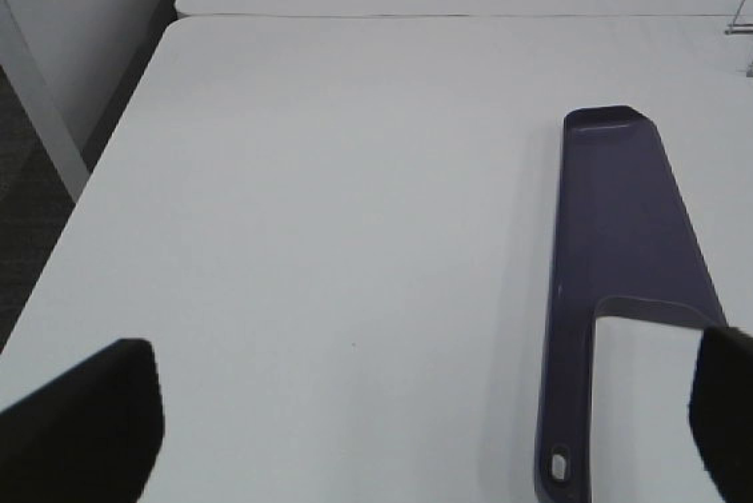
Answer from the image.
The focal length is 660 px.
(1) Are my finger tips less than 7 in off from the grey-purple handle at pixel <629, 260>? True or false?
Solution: false
